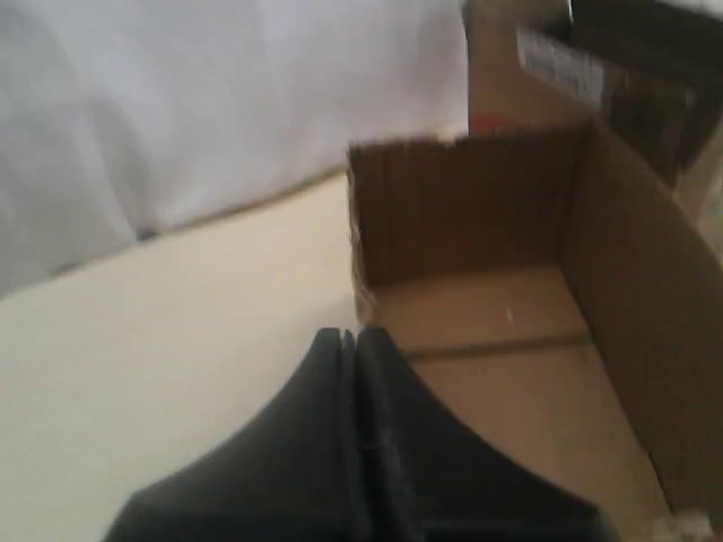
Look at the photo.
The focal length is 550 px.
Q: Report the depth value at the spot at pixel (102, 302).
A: Roughly 65.1 cm
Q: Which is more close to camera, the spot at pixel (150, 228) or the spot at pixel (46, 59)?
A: The spot at pixel (46, 59)
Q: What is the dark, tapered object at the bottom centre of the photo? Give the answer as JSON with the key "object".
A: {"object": "gripper"}
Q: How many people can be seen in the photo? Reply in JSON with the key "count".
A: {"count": 0}
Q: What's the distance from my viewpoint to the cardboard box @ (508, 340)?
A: Roughly 50.5 cm
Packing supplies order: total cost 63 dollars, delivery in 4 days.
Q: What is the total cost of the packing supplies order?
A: The total cost of the order is 63 dollars.
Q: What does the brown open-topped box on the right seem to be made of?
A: It seems to be made of cardboard.
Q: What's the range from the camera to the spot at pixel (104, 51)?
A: Roughly 54.9 cm
